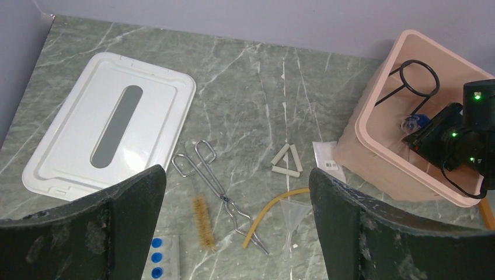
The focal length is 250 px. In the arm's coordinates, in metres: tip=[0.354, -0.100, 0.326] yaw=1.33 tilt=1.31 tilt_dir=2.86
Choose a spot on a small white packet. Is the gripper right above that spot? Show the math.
Small white packet: at (324, 148)
Where the gripper would land: (210, 224)
Offset right in the picture: about 0.223 m
Offset up in the picture: about 0.157 m
Picture right, in the arm's axes = (cos(yaw), sin(yaw)) = (cos(1.33), sin(1.33)) = (0.238, 0.971)
Picture up, in the arm's axes = (-sin(yaw), cos(yaw)) = (-0.971, 0.238)
Move = offset right * picture right + offset up * picture up = 0.223 * (0.238, 0.971) + 0.157 * (-0.971, 0.238) = (-0.099, 0.254) m
Target = tip + move = (0.354, -0.100) + (-0.099, 0.254) = (0.255, 0.154) m
Distance to move = sqrt((-0.099)^2 + 0.254^2) = 0.273 m
Lined up (within 0.02 m)? 0.273 >= 0.02, so no
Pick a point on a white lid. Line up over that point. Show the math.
White lid: at (97, 148)
Where the gripper would land: (210, 224)
Offset right in the picture: about -0.205 m
Offset up in the picture: about 0.118 m
Picture right, in the arm's axes = (cos(yaw), sin(yaw)) = (cos(1.33), sin(1.33)) = (0.238, 0.971)
Picture up, in the arm's axes = (-sin(yaw), cos(yaw)) = (-0.971, 0.238)
Move = offset right * picture right + offset up * picture up = -0.205 * (0.238, 0.971) + 0.118 * (-0.971, 0.238) = (-0.163, -0.171) m
Target = tip + move = (0.354, -0.100) + (-0.163, -0.171) = (0.191, -0.271) m
Distance to move = sqrt((-0.163)^2 + (-0.171)^2) = 0.236 m
Lined up before moving (within 0.02 m)? 0.236 >= 0.02, so no
